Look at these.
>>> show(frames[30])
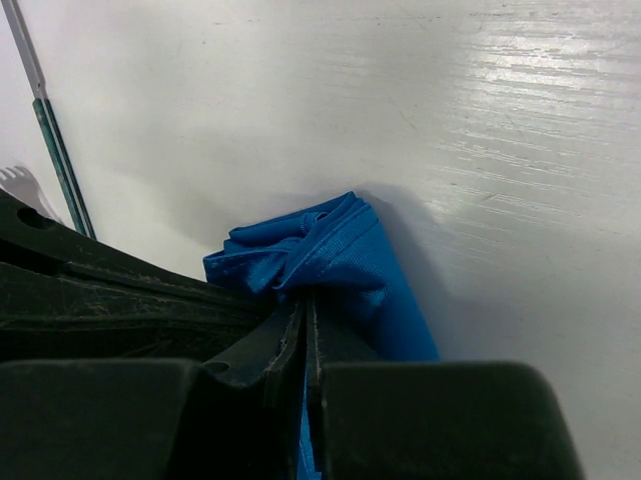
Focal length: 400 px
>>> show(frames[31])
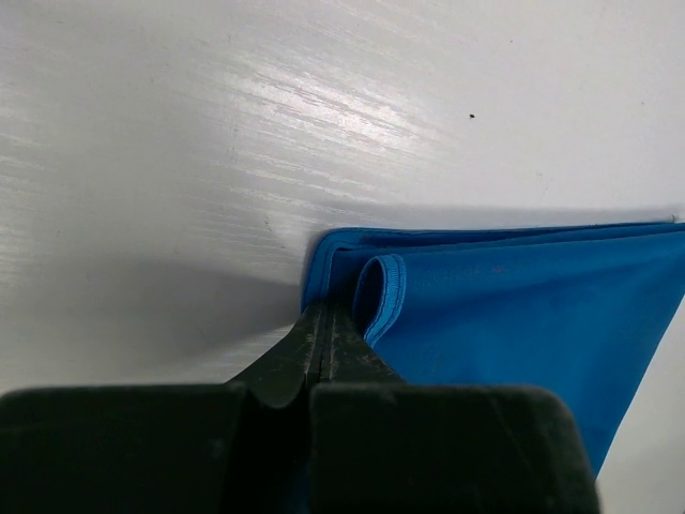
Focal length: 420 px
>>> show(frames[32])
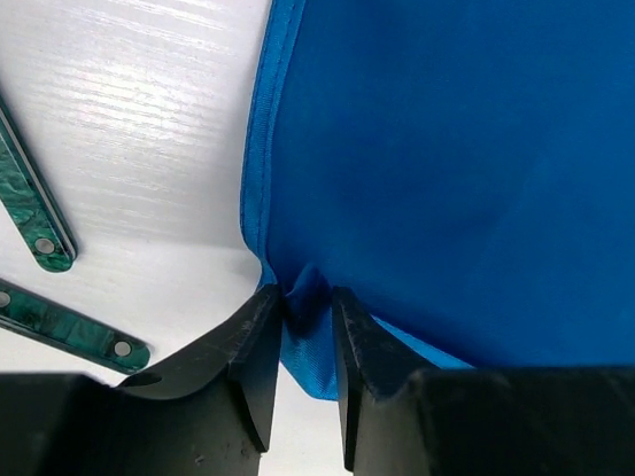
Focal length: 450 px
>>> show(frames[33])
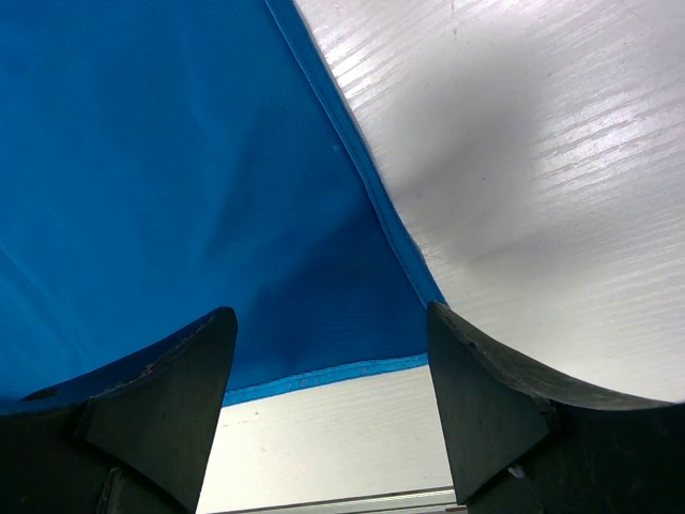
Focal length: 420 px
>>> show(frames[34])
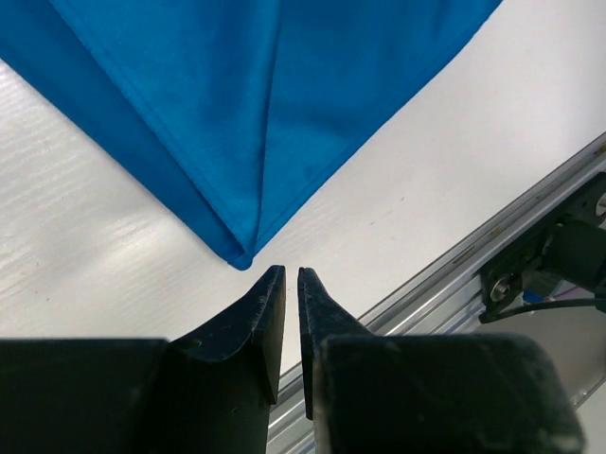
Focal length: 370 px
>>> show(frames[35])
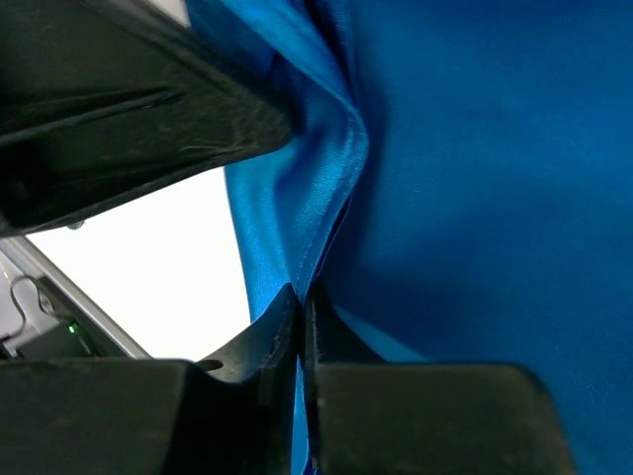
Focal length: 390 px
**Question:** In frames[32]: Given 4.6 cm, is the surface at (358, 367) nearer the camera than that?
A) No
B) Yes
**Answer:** A

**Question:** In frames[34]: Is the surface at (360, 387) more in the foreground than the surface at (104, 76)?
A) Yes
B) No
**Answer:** A

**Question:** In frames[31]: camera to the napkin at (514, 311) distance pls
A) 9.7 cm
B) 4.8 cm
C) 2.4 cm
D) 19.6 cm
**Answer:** D

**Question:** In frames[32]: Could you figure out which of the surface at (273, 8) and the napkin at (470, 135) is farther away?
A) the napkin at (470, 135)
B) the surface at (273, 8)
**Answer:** A

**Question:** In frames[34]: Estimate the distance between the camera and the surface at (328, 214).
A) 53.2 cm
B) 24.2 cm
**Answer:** B

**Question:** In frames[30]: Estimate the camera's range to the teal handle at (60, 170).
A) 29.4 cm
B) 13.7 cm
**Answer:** A

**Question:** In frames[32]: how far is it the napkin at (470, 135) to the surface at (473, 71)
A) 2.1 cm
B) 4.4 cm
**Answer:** A

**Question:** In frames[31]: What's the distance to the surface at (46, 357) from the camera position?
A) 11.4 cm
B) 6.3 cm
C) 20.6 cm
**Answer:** A

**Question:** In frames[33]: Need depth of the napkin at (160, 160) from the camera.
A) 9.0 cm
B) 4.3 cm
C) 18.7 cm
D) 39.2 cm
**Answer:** C

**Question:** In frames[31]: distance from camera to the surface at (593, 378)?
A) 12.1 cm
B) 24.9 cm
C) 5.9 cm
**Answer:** B

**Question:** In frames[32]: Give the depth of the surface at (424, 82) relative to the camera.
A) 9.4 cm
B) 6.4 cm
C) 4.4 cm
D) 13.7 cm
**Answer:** D

